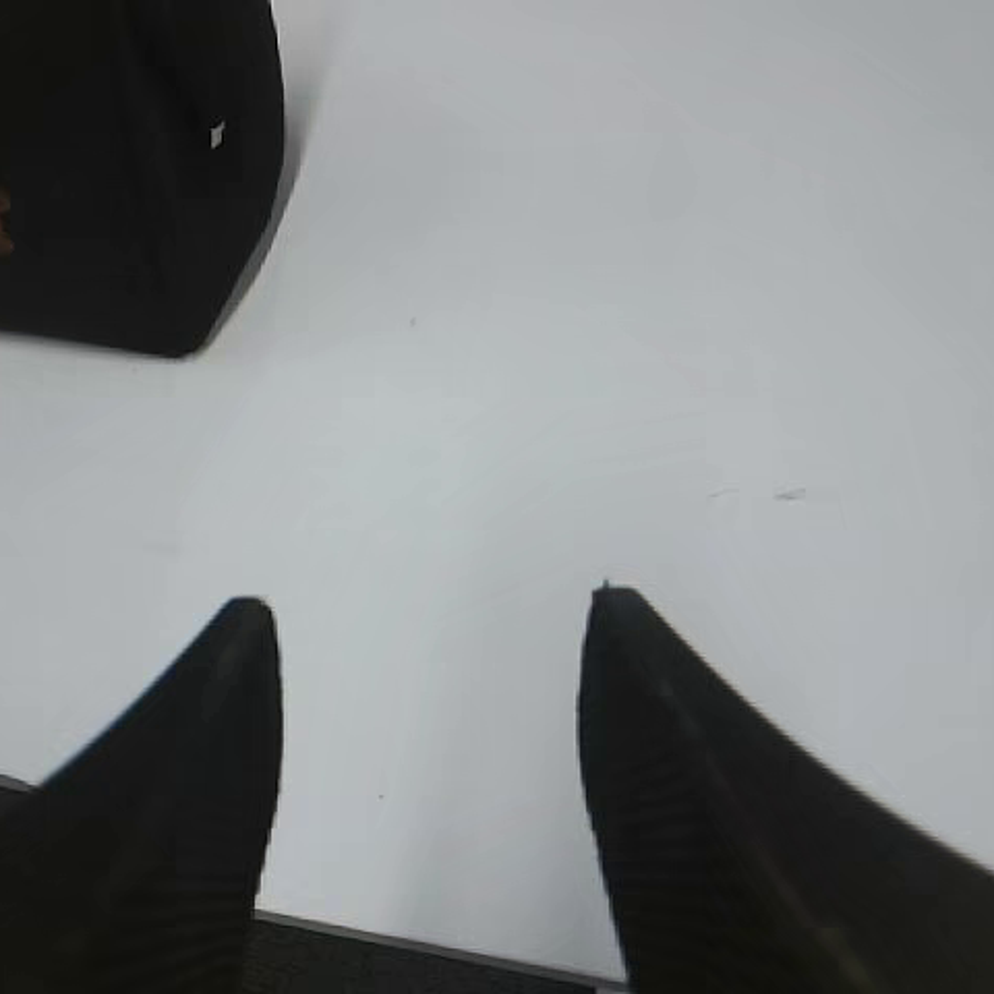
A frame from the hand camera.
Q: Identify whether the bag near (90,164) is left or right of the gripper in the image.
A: left
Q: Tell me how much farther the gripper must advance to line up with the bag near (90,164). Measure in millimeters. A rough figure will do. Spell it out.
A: two hundred seventy-one millimetres
